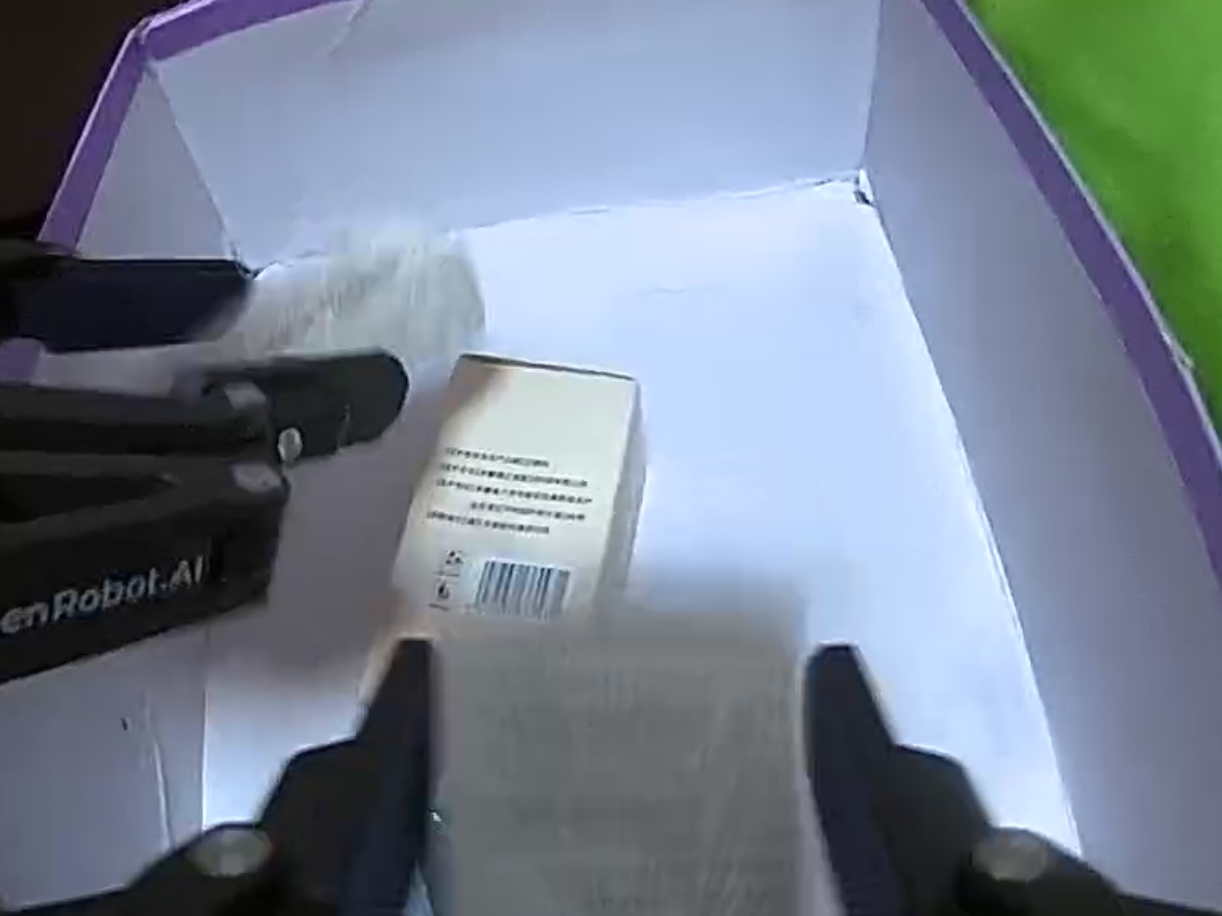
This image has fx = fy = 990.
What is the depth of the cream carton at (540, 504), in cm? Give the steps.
Real size ≈ 5.5 cm
Opposite edges: (418, 487), (636, 519)
Size in pixels = √((636 - 418)² + (519 - 487)²) = 220 px
Depth = focal length · real size / size in pixels = 990 · 5.5 / 220 = 24.8 cm
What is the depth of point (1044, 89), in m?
0.223
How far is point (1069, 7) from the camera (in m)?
0.232
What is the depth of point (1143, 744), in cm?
18.8
